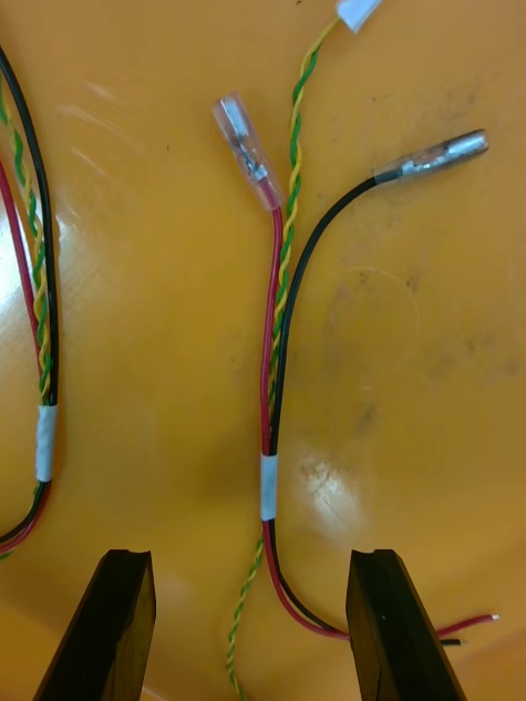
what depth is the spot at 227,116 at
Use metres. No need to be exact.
about 0.09 m
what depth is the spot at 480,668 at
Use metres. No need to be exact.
about 0.16 m
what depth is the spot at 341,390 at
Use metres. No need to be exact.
about 0.12 m
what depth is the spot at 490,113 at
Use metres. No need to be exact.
about 0.09 m
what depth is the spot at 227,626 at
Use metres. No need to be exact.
about 0.15 m
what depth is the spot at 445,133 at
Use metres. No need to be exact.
about 0.09 m
